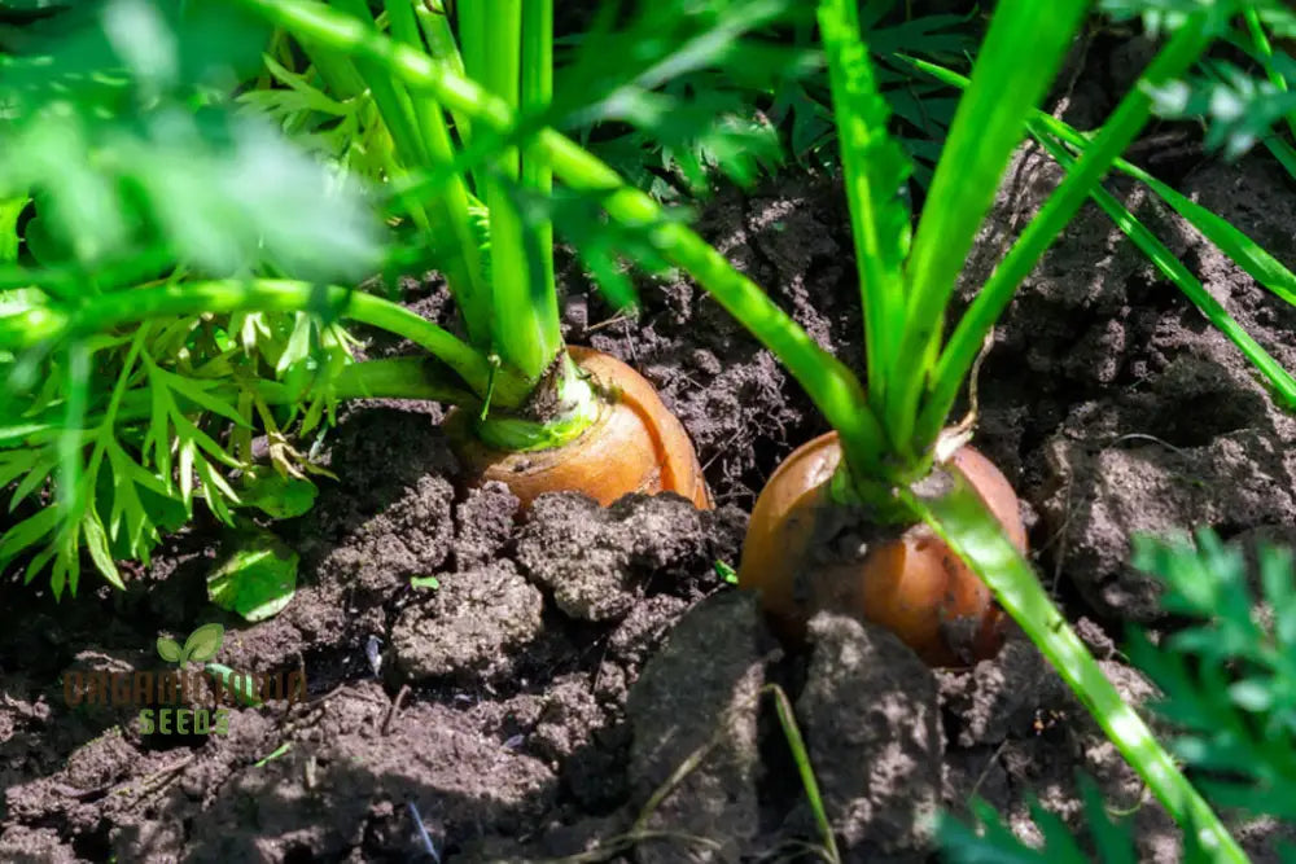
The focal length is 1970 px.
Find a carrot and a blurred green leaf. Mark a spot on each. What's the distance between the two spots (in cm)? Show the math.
Carrot: at (872, 560), depth ≈ 28.1 cm
Blurred green leaf: at (254, 577), depth ≈ 32.4 cm
Gap across the image ≈ 9.7 cm
Depth gap = 32.4 - 28.1 = 4.3 cm
Straight-line distance = √(gap across the image² + depth gap²) = √(9.7² + 4.3²) = 10.6 cm
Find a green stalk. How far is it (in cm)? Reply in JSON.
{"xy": [1053, 223], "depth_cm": 25.8}
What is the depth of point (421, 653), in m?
0.305
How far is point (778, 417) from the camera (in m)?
0.361
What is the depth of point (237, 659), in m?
0.316
